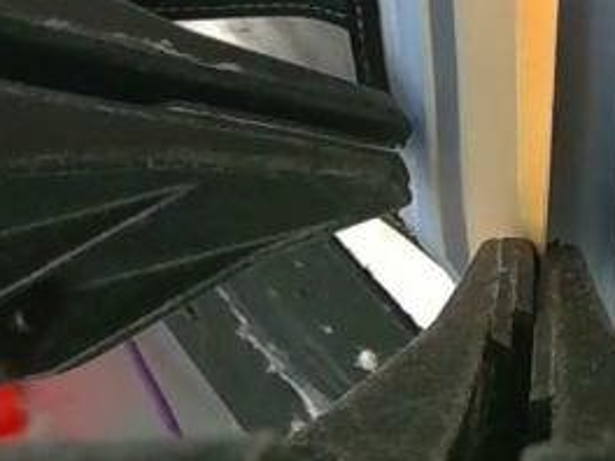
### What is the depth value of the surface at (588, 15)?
12.5 cm or so.

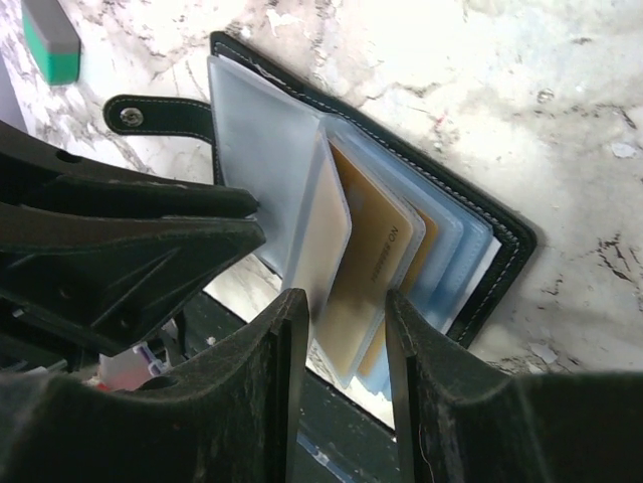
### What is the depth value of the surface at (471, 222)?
12.8 cm or so.

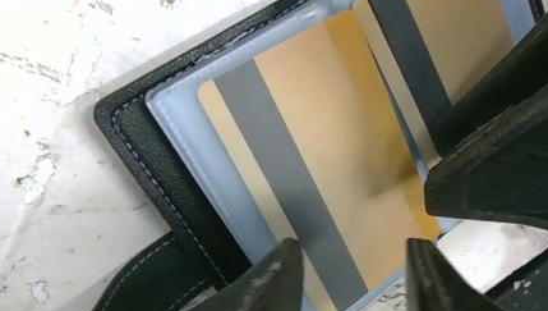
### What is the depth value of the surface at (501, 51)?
19.1 cm or so.

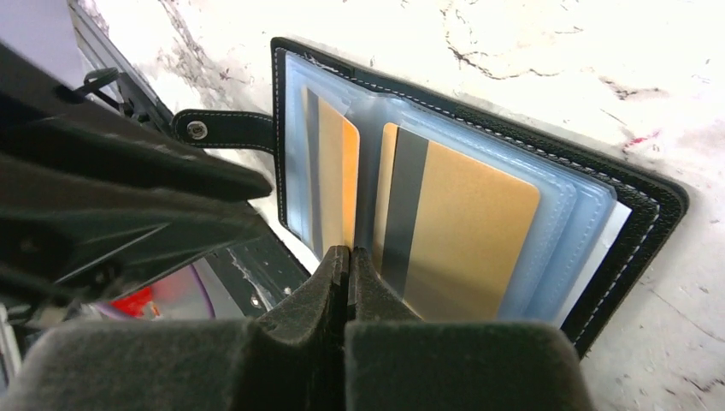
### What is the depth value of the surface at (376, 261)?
14.8 cm or so.

